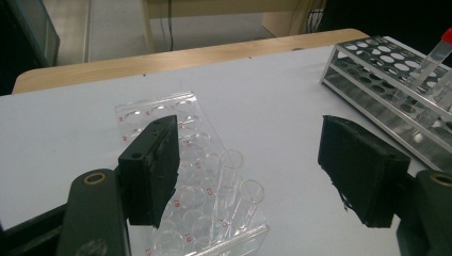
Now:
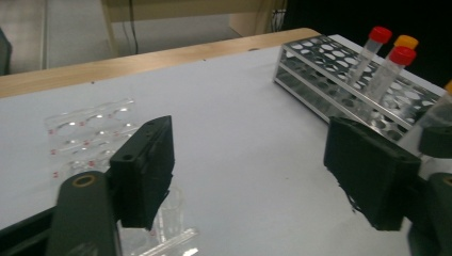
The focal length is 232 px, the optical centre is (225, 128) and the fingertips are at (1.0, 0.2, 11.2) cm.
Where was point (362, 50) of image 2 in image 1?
[428, 53]
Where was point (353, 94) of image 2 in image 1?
[415, 99]
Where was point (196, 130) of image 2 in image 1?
[246, 127]
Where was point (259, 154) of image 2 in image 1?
[309, 155]
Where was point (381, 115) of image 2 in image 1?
[446, 124]
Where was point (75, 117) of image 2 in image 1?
[140, 107]
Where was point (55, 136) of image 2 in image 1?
[125, 123]
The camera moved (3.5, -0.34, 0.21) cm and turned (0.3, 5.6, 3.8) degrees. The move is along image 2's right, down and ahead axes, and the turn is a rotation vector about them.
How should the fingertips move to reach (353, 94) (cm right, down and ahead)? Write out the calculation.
Match in image 1: (415, 99)
Lens distortion: small
Corrected for the turn = (415, 99) rotated by (-0.3, -5.6, -3.8) degrees = (378, 91)
Disparity in x = 378 - 353 = 25 px
Pixels from centre = 378 - 225 = 153 px
Depth = (focal length * move right - pixels from centre * move ahead) / disparity = (232 * 3.5 - 153 * 0.21) / 25 = (812 - 32.13) / 25 = 779.87 / 25 = 31.2 cm
Right of the camera = (x - centre x) * depth / focal length = (353 - 225) * 31.2 / 232 = 17.2 cm
Down from the camera = (y - centre y) * depth / focal length = (94 - 128) * 31.2 / 232 = -4.6 cm
From the fingertips = (right, down, depth) - fingertips = (17.2, -4.6, 31.2) - (1.0, 0.2, 11.2) = (16.2, -4.8, 20.0) cm
Between the fingers? no
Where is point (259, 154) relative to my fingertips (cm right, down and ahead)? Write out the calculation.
Match in image 1: (309, 155)
Lens distortion: small
Corrected for the turn = (309, 155) rotated by (-0.3, -5.6, -3.8) degrees = (286, 151)
Disparity in x = 286 - 259 = 27 px
Pixels from centre = 286 - 225 = 61 px
Depth = (focal length * move right - pixels from centre * move ahead) / disparity = (232 * 3.5 - 61 * 0.21) / 27 = (812 - 12.81) / 27 = 799.19 / 27 = 29.6 cm
Right of the camera = (x - centre x) * depth / focal length = (259 - 225) * 29.6 / 232 = 4.3 cm
Down from the camera = (y - centre y) * depth / focal length = (154 - 128) * 29.6 / 232 = 3.3 cm
From the fingertips = (right, down, depth) - fingertips = (4.3, 3.3, 29.6) - (1.0, 0.2, 11.2) = (3.3, 3.1, 18.4) cm
Between the fingers? no
